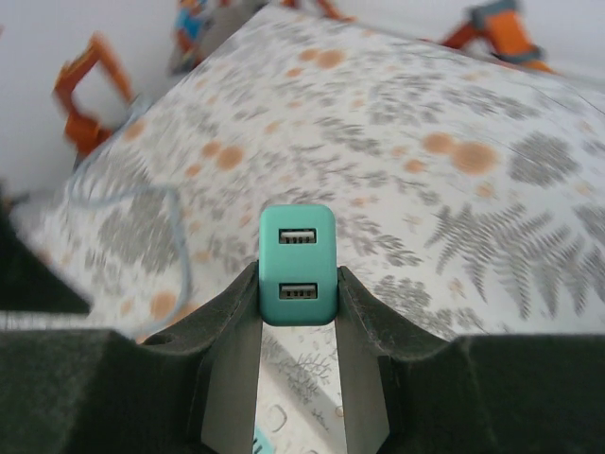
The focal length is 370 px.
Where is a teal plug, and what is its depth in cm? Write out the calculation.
Pixel: (297, 238)
Opposite edges: (298, 205), (298, 325)
Apparent size = 325 − 205 = 120 px
Real size ≈ 4.0 cm
Distance from the camera = focal length × real size / apparent size = 370 × 4.0 / 120 = 12.3 cm
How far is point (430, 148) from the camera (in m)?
0.397
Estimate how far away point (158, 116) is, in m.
0.598
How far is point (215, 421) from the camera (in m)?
0.063
